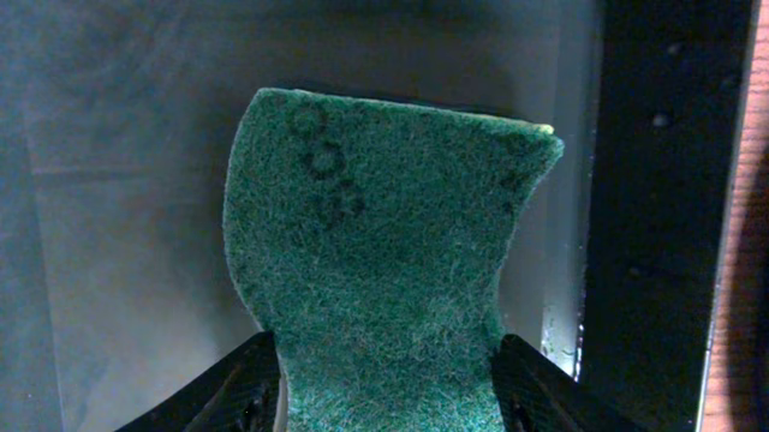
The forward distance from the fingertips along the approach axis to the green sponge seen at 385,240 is 6mm.
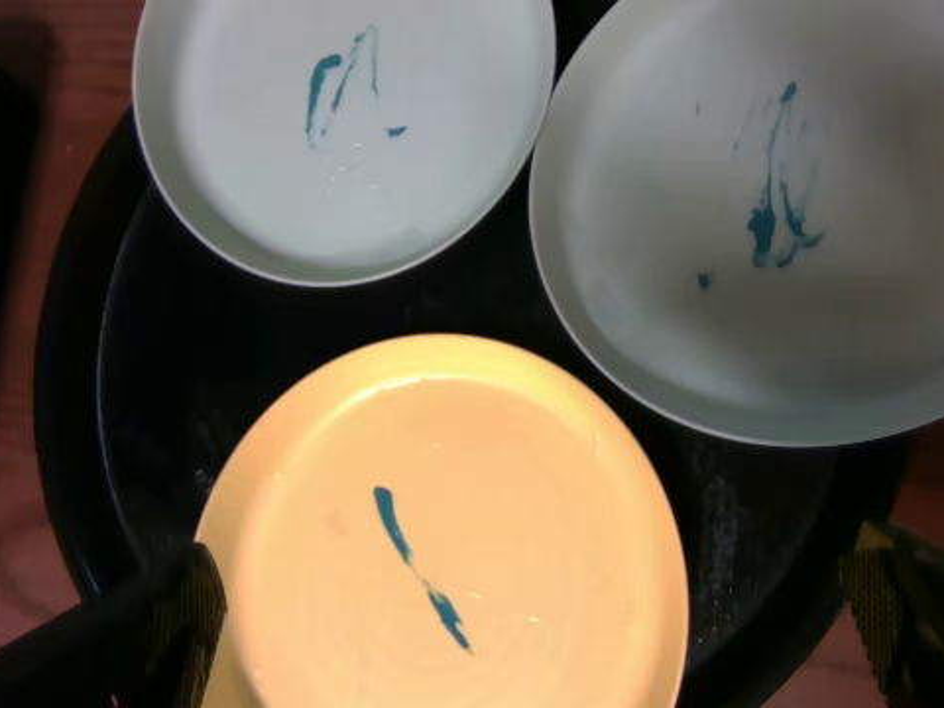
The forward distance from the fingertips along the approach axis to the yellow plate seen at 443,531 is 118mm.
